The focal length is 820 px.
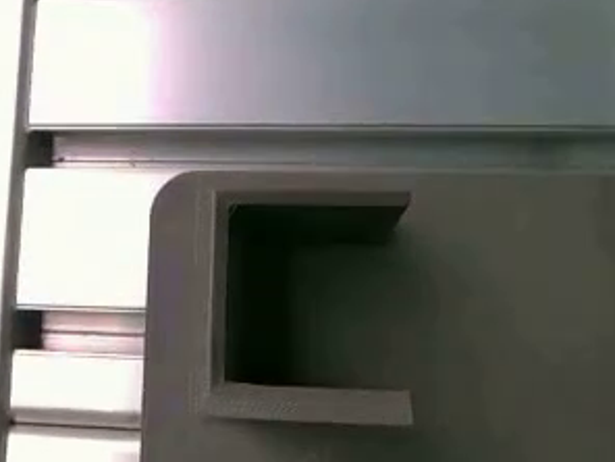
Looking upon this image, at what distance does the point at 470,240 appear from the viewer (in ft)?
0.514

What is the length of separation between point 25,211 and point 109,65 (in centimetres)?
3.5

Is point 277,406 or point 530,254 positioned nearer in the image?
point 277,406

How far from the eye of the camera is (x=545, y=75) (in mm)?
174

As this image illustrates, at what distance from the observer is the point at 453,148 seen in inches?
6.57

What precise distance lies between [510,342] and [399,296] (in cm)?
2.1

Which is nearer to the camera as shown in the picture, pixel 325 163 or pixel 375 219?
pixel 375 219

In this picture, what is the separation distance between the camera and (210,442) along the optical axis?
149mm

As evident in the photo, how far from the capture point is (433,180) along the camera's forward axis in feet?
0.513

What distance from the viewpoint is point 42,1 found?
0.167m

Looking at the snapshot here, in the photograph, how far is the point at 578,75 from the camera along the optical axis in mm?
175

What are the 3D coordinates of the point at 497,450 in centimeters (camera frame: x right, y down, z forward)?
(3.3, 3.9, 15.2)

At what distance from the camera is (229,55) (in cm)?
16.9

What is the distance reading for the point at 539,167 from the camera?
169mm

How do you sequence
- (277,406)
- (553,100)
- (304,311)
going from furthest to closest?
(553,100)
(304,311)
(277,406)

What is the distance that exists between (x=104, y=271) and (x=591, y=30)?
0.110m

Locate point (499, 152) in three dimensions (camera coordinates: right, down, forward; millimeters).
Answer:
(37, -15, 168)

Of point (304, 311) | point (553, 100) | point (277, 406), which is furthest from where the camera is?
point (553, 100)

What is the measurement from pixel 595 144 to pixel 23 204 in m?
0.115

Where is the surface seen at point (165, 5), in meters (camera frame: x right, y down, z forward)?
(-0.030, -0.047, 0.169)

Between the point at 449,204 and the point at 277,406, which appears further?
the point at 449,204

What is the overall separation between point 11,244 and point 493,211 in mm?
95

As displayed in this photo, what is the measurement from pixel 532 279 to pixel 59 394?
3.66 inches
